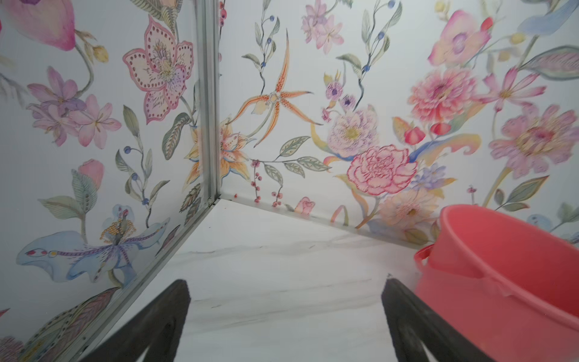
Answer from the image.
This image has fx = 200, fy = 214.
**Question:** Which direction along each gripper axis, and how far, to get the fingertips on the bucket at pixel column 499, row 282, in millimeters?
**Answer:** Shift 241mm to the right, 116mm down and 92mm forward.

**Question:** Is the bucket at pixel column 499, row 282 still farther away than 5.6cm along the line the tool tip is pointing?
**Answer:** Yes

